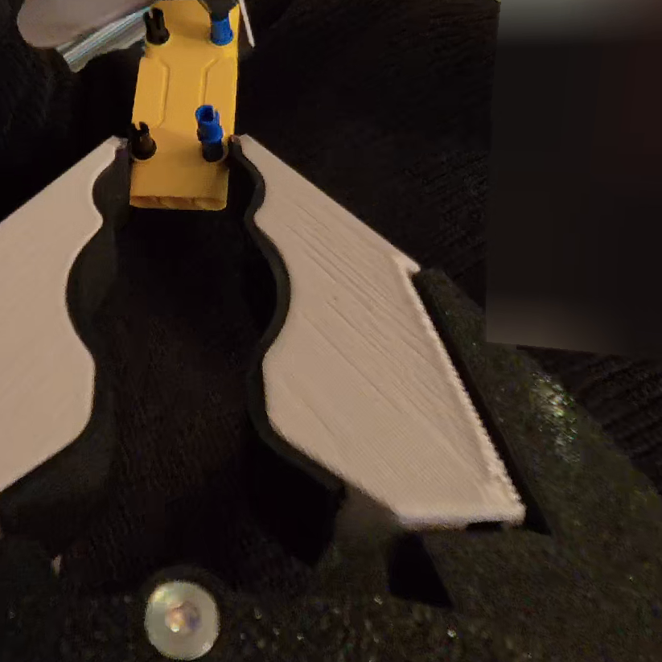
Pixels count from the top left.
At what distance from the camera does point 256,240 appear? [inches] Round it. About 4 inches.
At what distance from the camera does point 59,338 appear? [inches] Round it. About 3 inches.
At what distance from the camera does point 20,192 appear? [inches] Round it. About 12 inches.
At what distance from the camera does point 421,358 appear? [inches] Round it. About 3 inches.
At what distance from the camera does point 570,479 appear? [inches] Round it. About 3 inches.
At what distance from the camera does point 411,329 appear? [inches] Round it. About 4 inches.
